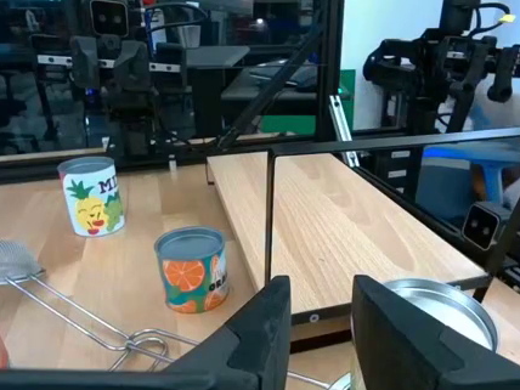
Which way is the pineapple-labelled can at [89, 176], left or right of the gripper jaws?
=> Left, as far as I can tell.
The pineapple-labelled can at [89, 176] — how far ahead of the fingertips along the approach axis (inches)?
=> I'd say 13.9 in.
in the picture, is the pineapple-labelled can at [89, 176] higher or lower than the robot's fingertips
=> The pineapple-labelled can at [89, 176] is higher in the picture.
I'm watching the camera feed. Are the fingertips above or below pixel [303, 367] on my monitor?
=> The fingertips appear above pixel [303, 367] in the photo.
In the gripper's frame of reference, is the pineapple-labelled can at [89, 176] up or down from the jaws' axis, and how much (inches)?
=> Move the gripper 2.1 in down.
